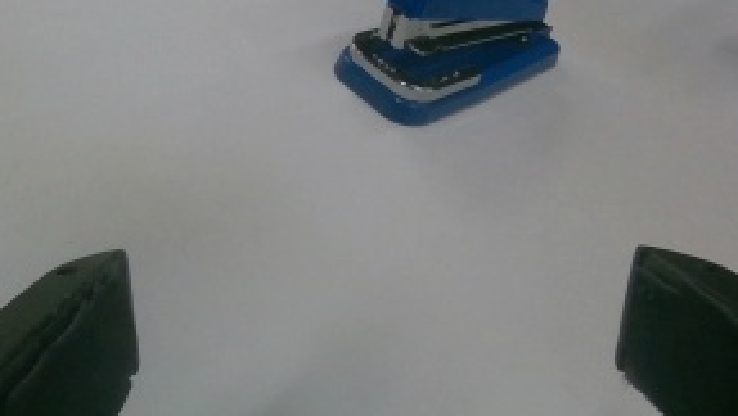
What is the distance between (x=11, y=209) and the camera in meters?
0.174

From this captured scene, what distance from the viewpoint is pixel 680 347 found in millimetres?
81

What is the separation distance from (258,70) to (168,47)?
0.044 meters

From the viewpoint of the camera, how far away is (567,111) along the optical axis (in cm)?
29.9

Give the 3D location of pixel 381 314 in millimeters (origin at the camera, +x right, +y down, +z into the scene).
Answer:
(4, 35, 180)

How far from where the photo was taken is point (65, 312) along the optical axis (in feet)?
0.229

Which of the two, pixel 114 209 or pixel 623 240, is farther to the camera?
pixel 623 240

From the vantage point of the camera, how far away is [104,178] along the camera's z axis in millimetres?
193

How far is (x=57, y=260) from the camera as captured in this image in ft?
0.539

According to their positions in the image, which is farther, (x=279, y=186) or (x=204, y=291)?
(x=279, y=186)

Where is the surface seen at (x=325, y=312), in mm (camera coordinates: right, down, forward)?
(-14, 33, 175)

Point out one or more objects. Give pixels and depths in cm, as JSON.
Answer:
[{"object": "stapler", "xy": [446, 42], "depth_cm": 26.6}]

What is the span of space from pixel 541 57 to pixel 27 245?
0.263 m

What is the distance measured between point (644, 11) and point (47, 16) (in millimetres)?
395

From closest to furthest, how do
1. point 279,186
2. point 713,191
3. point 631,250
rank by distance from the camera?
point 279,186, point 631,250, point 713,191

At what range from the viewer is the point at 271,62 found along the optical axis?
27.0 centimetres

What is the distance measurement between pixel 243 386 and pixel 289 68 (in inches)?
6.55

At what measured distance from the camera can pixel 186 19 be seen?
0.281 m
